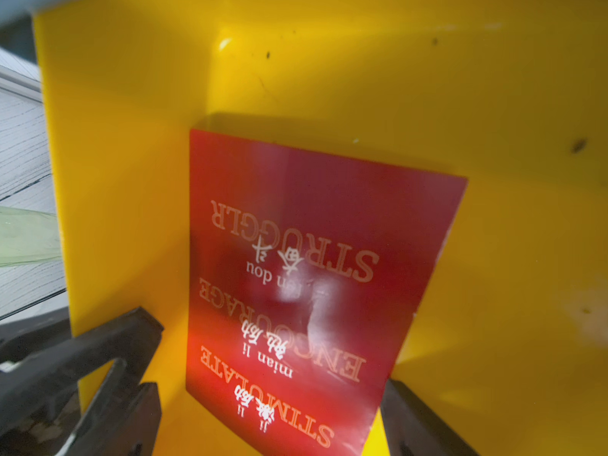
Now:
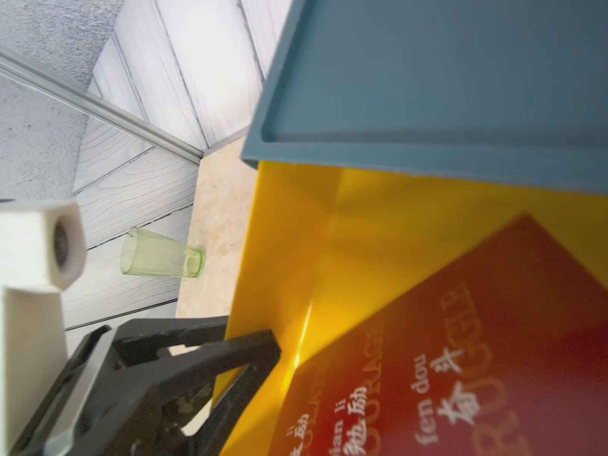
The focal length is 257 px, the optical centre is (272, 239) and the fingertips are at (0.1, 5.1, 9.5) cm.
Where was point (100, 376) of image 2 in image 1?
out of view
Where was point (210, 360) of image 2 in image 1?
[36, 378]
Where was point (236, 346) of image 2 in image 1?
[83, 344]
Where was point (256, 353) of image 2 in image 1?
[120, 344]
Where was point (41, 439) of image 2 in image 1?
out of view
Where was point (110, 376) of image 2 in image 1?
out of view
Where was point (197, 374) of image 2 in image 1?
[14, 402]
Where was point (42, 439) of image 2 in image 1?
out of view
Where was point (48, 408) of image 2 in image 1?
out of view
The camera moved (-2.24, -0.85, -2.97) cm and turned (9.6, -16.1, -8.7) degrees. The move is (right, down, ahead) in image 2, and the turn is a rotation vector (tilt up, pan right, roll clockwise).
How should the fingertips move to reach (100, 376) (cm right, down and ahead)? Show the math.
In image 1: out of view, so can't triangulate
Estimated depth ≈ 10.5 cm
Right of the camera ≈ -7.1 cm
Down from the camera ≈ 5.2 cm
Offset = (right, down, depth) - fingertips = (-7.1, 5.2, 10.5) - (0.1, 5.1, 9.5) = (-7.2, 0.1, 1.0) cm
Is that point where the fingertips would close? no
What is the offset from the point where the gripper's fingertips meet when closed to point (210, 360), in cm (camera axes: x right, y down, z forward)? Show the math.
In image 1: (36, 378)
Lens distortion: small
Without the rotation = (36, 378) rotated by (-9.6, 16.1, 8.7) degrees = (113, 374)
Shift in x = 113 - 210 = -97 px
Pixels from centre = 113 - 272 = -159 px
Depth = (focal length · move right - pixels from centre · move ahead) / shift = (257 · (-2.24) - (-159) · (-2.97)) / (-97) = (-575.68 - 472.23) / (-97) = -1047.91 / (-97) = 10.8 cm
Right of the camera ≈ -2.6 cm
Down from the camera ≈ 4.7 cm
Offset = (right, down, depth) - fingertips = (-2.6, 4.7, 10.8) - (0.1, 5.1, 9.5) = (-2.7, -0.4, 1.3) cm
Is that point where the fingertips would close? maybe
